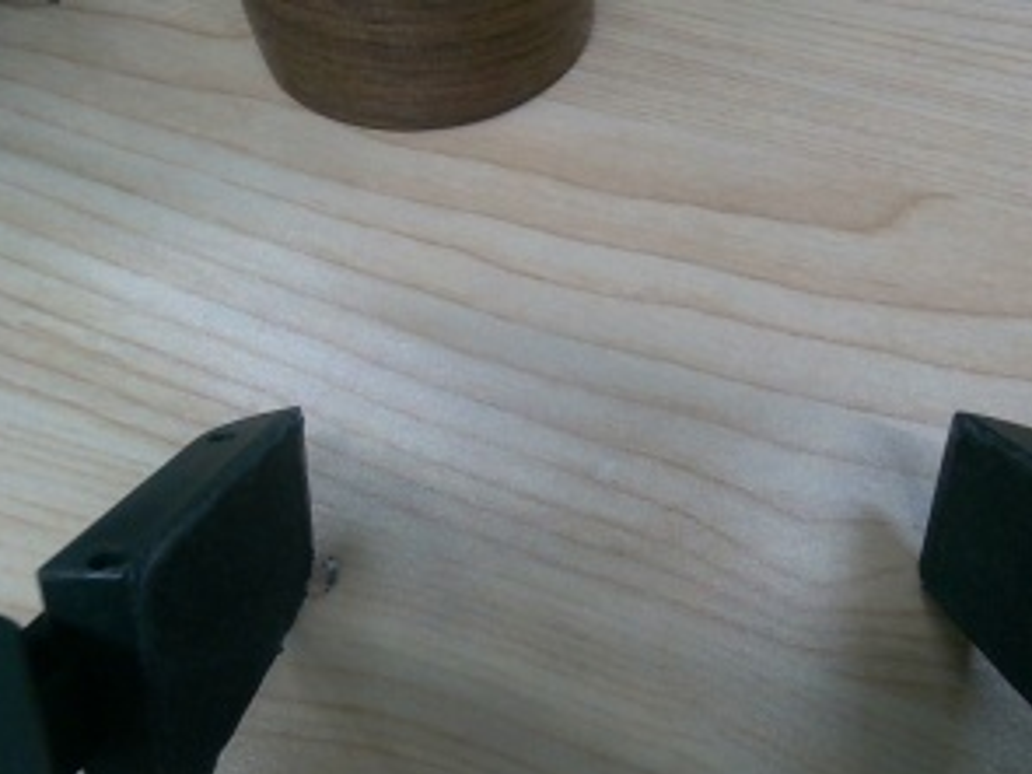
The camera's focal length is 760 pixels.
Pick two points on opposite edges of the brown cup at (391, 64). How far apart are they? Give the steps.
True span ≈ 5.6 cm
Edges: (267, 64), (571, 64)
Apparent span = 571 − 267 = 304 px
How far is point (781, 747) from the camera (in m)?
0.091
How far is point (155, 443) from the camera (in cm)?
11.1
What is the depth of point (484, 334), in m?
0.119
